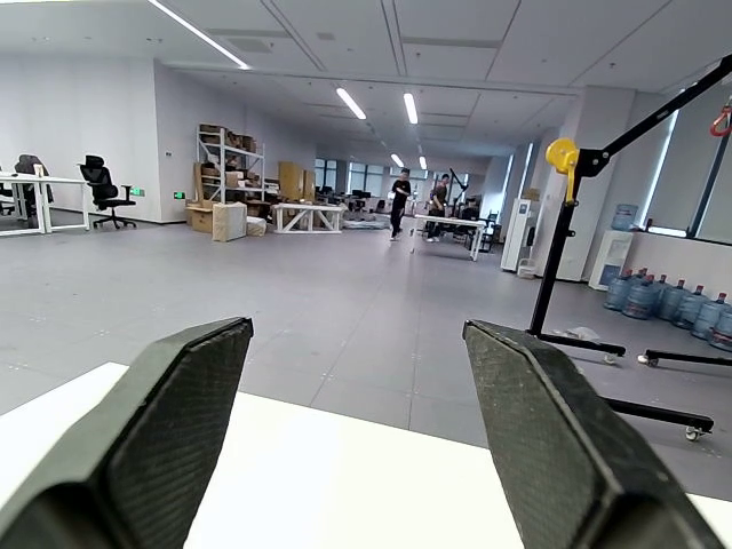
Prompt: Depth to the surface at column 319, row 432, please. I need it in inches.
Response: 17.3 inches.

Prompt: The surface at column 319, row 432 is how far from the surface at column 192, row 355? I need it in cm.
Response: Roughly 40.4 centimetres in a straight line.

